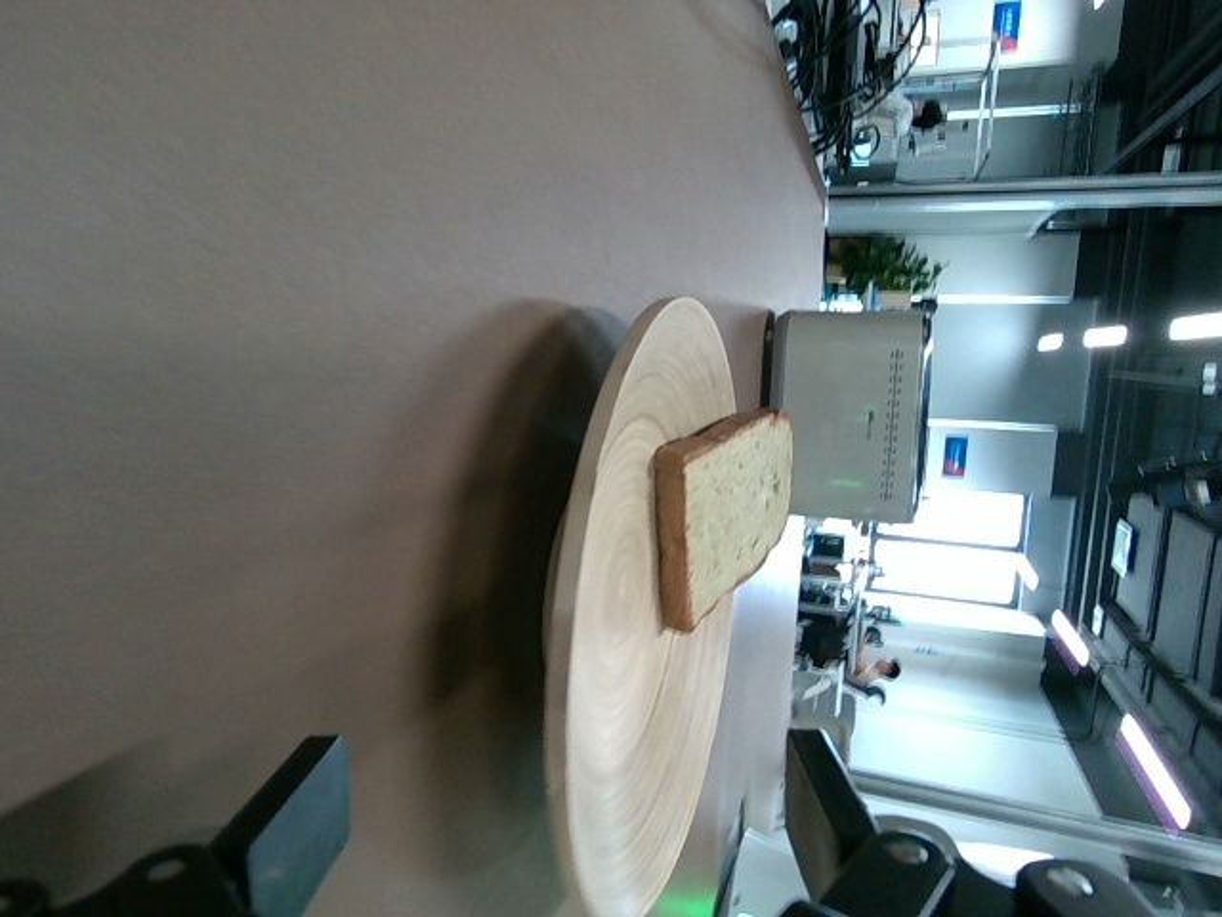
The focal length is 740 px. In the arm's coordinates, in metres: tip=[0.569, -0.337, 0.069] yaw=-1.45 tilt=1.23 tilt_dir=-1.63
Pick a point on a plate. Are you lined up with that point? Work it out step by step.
Plate: at (640, 633)
Going straight down, the gripper lands at: (308, 690)
Gap right in the image ≈ 0.215 m
Gap up in the image ≈ -0.087 m, after correcting for the viewing angle (in raw pixels, the point is above the landing spot)
Image right, in the arm's axes = (cos(yaw), sin(yaw)) = (cos(-1.45), sin(-1.45)) = (0.121, -0.993)
Image up, in the arm's axes = (-sin(yaw), cos(yaw)) = (0.993, 0.121)
Move = gap right · image right + gap up · image up = 0.215 · (0.121, -0.993) + (-0.087) · (0.993, 0.121) = (-0.060, -0.224) m
Target = tip + move = (0.569, -0.337) + (-0.060, -0.224) = (0.509, -0.561) m
Distance to move = √((-0.060)² + (-0.224)²) = 0.232 m
Lined up (within 0.02 m)? 0.232 ≥ 0.02, so no
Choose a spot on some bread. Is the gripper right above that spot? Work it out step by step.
Bread: at (726, 512)
Going straight down, the gripper lands at: (308, 690)
Gap right in the image ≈ 0.285 m
Gap up in the image ≈ -0.038 m, after correcting for the viewing angle (in raw pixels, the point is above the landing spot)
Image right, in the arm's axes = (cos(yaw), sin(yaw)) = (cos(-1.45), sin(-1.45)) = (0.121, -0.993)
Image up, in the arm's axes = (-sin(yaw), cos(yaw)) = (0.993, 0.121)
Move = gap right · image right + gap up · image up = 0.285 · (0.121, -0.993) + (-0.038) · (0.993, 0.121) = (-0.003, -0.288) m
Target = tip + move = (0.569, -0.337) + (-0.003, -0.288) = (0.566, -0.625) m
Distance to move = √((-0.003)² + (-0.288)²) = 0.288 m
Lined up (within 0.02 m)? 0.288 ≥ 0.02, so no
